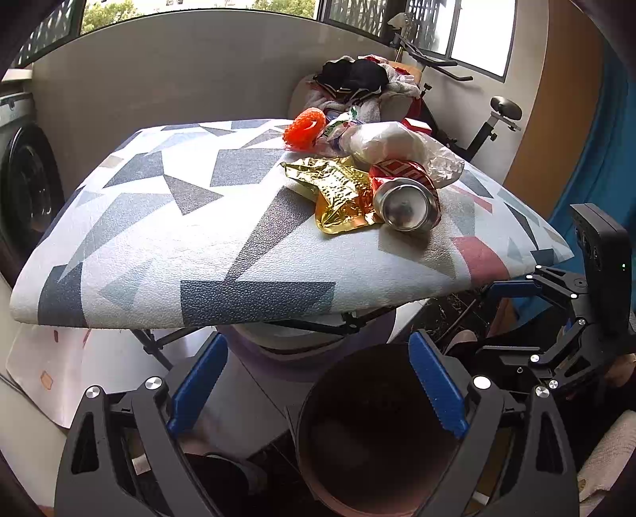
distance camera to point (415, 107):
1043 millimeters
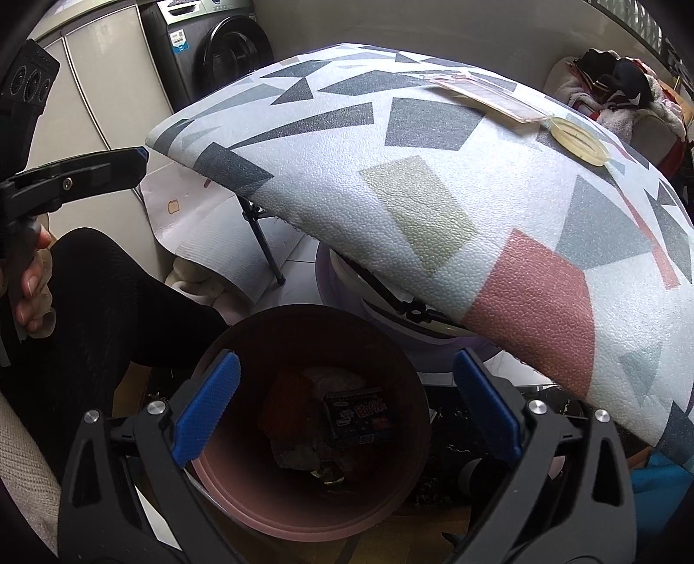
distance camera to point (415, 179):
160 millimeters
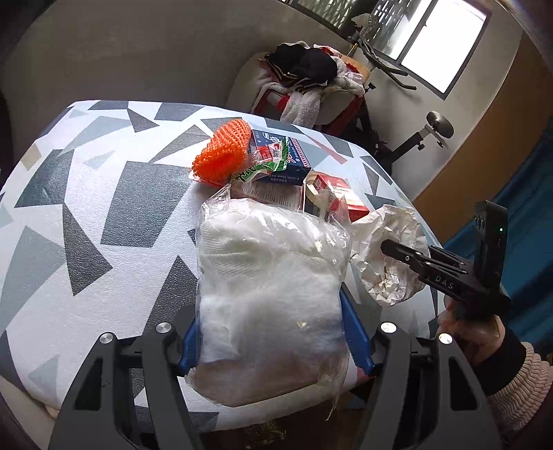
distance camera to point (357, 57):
1218 millimeters
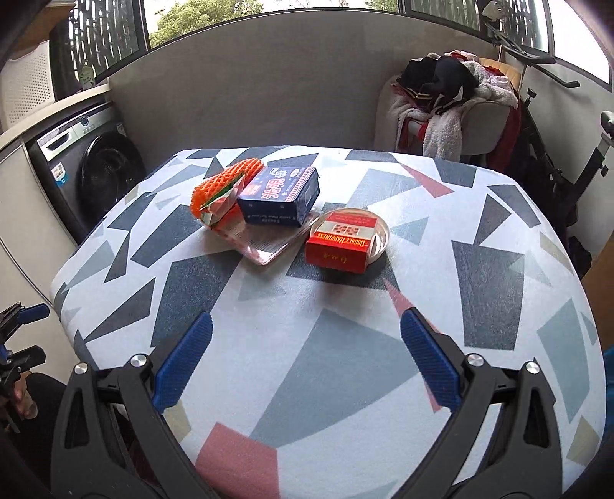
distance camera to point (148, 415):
41 millimeters
